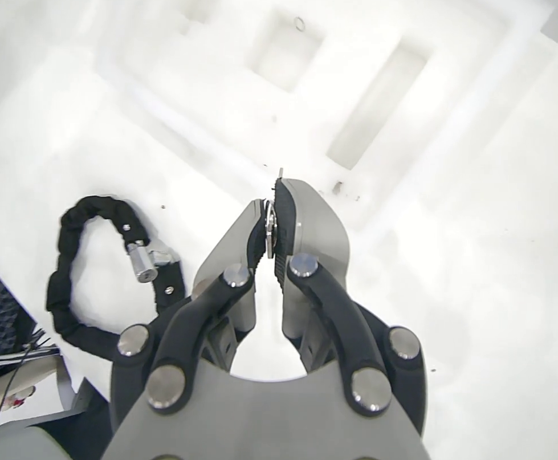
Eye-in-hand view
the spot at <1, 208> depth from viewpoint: 38 centimeters
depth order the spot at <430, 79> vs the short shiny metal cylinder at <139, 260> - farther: the short shiny metal cylinder at <139, 260>
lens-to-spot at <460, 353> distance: 23 centimeters
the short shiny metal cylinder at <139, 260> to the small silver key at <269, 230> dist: 22 centimeters
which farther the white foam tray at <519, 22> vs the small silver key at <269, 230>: the white foam tray
